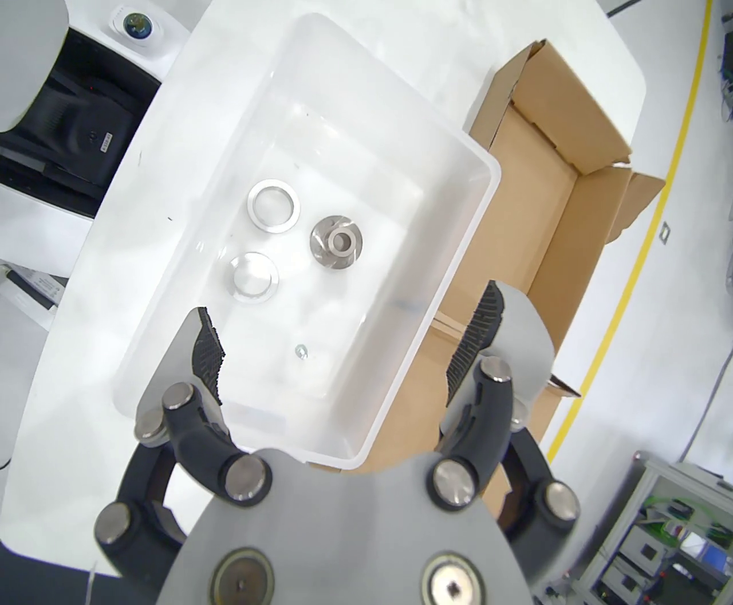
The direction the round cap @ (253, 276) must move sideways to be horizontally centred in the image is right.
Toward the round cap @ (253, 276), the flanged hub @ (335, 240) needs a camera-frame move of 3 inches left, 1 inch down and 0 inches back.
